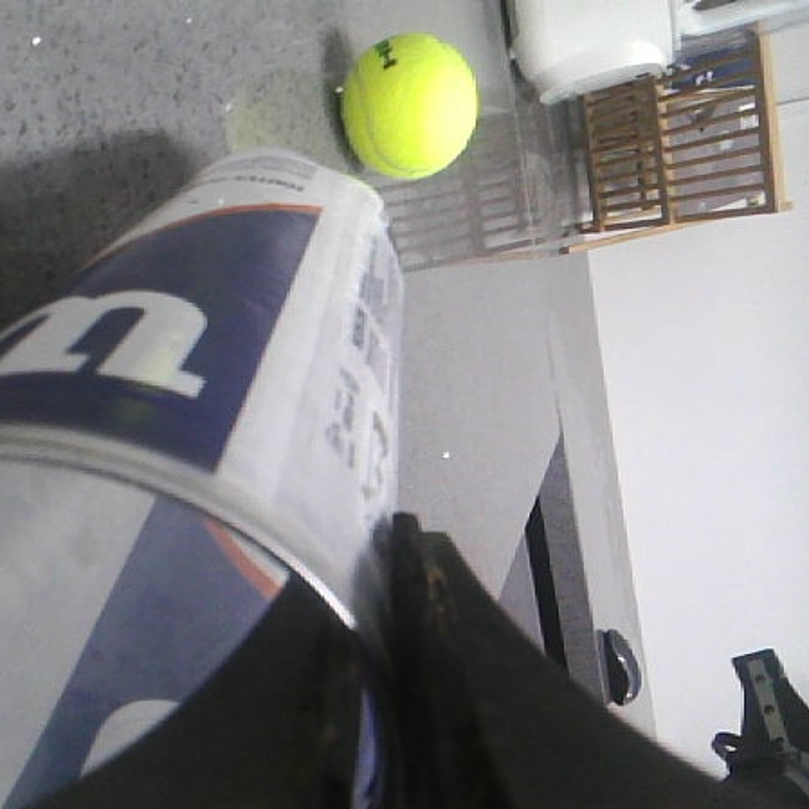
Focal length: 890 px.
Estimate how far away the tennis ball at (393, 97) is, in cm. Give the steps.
True size ~ 5.9 cm
Edges: (348, 75), (469, 135)
Size in pixels = sqrt((469 - 348)**2 + (135 - 75)**2) = 135 px
Depth = focal length * true size / size in pixels = 890 * 5.9 / 135 = 38.9 cm
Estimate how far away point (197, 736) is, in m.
0.066
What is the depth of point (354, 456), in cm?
11.6
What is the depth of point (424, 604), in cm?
9.1
